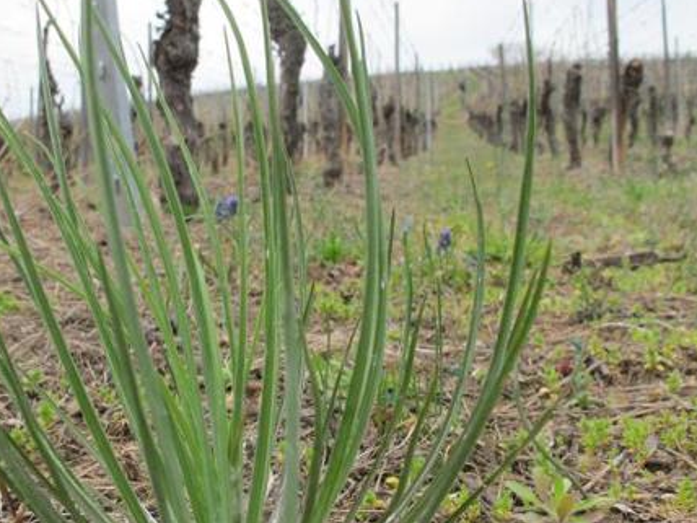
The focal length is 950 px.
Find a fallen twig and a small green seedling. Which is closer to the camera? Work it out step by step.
Fallen twig: at (619, 261), depth ~ 150.1 cm
Small green seedling: at (557, 507), depth ~ 59.5 cm
Compare the depths: 59.5 < 150.1
Closer: small green seedling
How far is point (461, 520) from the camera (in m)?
0.607
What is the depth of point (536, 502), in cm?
60.5
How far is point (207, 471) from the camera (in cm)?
43.8
